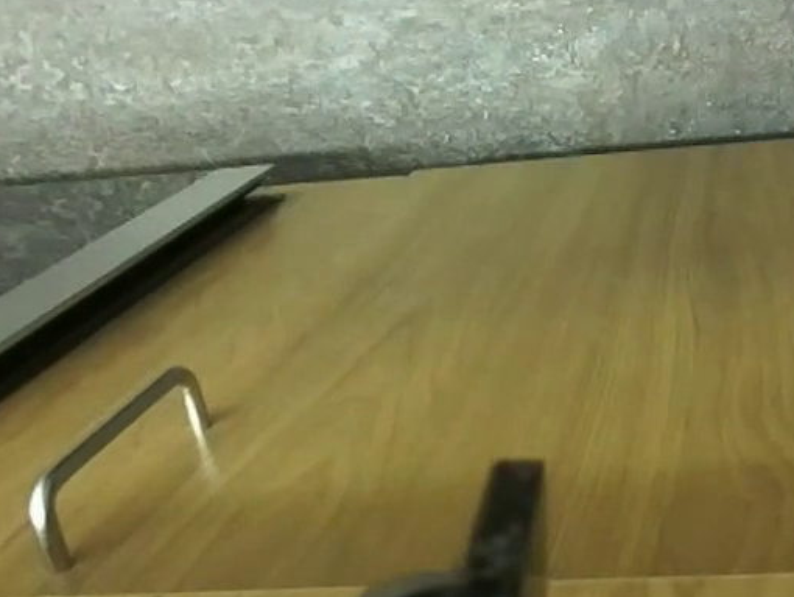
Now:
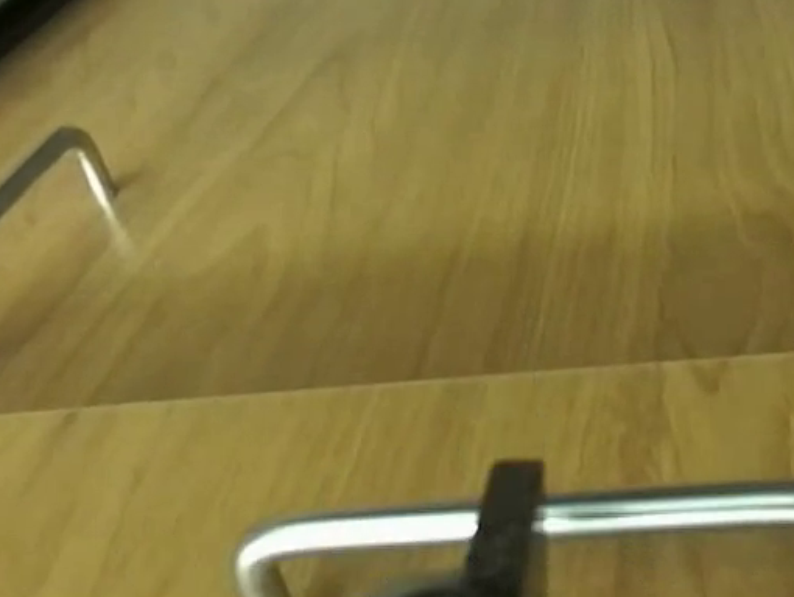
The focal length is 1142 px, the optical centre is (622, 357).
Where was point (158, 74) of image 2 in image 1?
[255, 328]
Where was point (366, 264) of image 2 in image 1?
[413, 492]
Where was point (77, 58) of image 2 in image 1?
[188, 313]
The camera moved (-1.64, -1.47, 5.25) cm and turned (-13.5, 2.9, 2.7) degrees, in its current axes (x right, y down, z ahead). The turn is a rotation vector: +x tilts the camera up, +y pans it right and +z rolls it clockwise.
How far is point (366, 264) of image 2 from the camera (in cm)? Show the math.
Same point in image 1: (413, 492)
Lens distortion: small
Without the rotation = (413, 492) rotated by (13.5, -2.9, -2.7) degrees = (353, 233)
Shift in y = 233 − 264 = -31 px
Pixels from centre = 233 − 357 = -124 px
Depth = (focal length × move down − pixels from centre × move ahead) ÷ shift = (1142 × (-1.47) − (-124) × 5.25) ÷ (-31) = (-1678.74 − (-651)) ÷ (-31) = -1027.74 ÷ (-31) = 33.2 cm
